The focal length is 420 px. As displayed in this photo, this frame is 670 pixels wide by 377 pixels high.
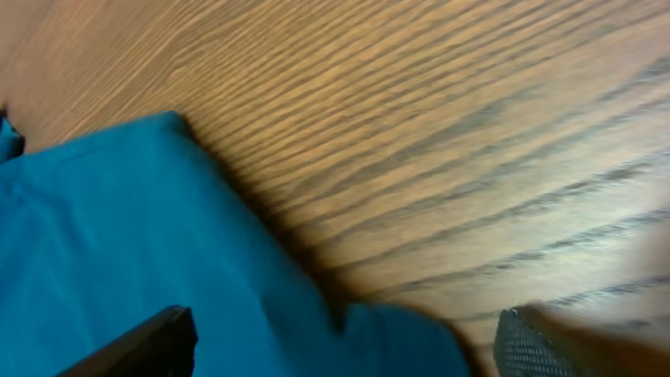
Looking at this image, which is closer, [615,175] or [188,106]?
[615,175]

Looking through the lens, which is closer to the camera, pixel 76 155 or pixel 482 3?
pixel 482 3

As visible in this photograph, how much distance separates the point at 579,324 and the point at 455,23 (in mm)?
84

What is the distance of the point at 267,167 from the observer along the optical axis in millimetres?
161

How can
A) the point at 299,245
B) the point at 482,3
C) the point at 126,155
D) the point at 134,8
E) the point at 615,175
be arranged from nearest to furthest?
1. the point at 615,175
2. the point at 482,3
3. the point at 299,245
4. the point at 126,155
5. the point at 134,8

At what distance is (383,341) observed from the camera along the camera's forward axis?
0.346 ft

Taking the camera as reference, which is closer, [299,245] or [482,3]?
[482,3]

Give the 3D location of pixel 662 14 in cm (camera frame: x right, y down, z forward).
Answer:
(7.1, -3.8, 8.7)

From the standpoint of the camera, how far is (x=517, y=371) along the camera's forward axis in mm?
85

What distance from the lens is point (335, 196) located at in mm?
138

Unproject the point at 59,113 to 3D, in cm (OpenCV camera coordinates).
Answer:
(-20.8, -5.7, 31.7)

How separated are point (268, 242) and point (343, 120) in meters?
0.047

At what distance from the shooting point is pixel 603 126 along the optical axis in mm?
91

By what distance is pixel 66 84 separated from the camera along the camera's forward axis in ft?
1.044

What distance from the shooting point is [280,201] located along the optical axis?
0.154 meters

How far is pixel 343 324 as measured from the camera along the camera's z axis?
0.370 ft

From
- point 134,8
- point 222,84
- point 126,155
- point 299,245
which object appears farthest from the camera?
point 134,8

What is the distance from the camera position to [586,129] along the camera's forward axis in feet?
0.306

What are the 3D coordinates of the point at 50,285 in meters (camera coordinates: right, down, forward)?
(-0.181, 0.061, 0.270)

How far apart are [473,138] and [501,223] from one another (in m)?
0.024

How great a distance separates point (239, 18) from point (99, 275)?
0.520 feet

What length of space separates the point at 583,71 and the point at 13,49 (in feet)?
1.745

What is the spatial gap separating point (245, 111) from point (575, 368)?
0.477 ft
